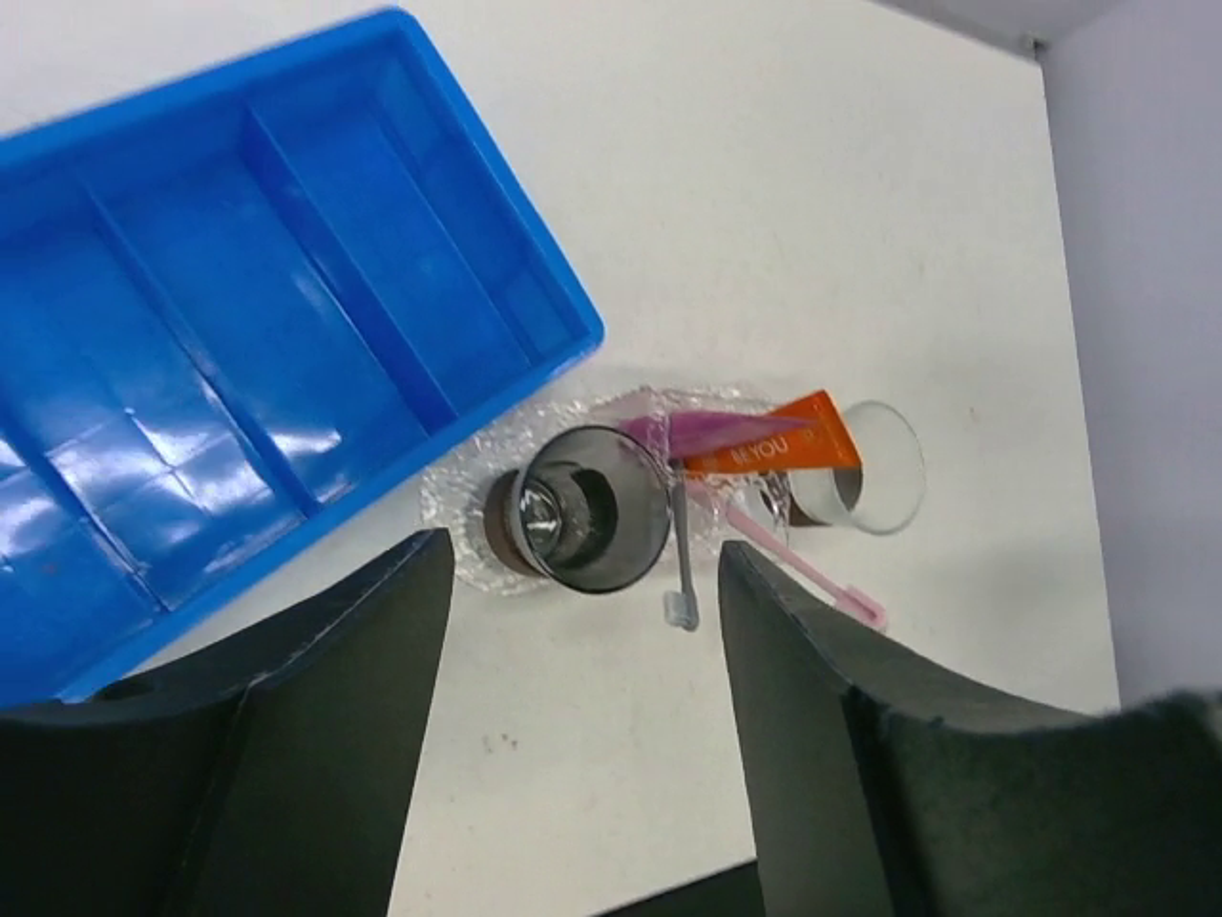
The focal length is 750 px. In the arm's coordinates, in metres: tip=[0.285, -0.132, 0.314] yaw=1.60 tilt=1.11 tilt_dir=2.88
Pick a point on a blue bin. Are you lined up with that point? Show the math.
Blue bin: at (281, 272)
Going straight down, the gripper lands at: (332, 565)
Offset right in the picture ≈ -0.037 m
Offset up in the picture ≈ 0.158 m
Picture right, in the arm's axes = (cos(yaw), sin(yaw)) = (cos(1.60), sin(1.60)) = (-0.029, 1.000)
Picture up, in the arm's axes = (-sin(yaw), cos(yaw)) = (-1.000, -0.029)
Move = offset right × picture right + offset up × picture up = -0.037 × (-0.029, 1.000) + 0.158 × (-1.000, -0.029) = (-0.157, -0.042) m
New position = tip + move = (0.285, -0.132) + (-0.157, -0.042) = (0.128, -0.174) m
Length of the move = √((-0.157)² + (-0.042)²) = 0.163 m
Lined up (within 0.02 m)? 0.163 ≥ 0.02, so no
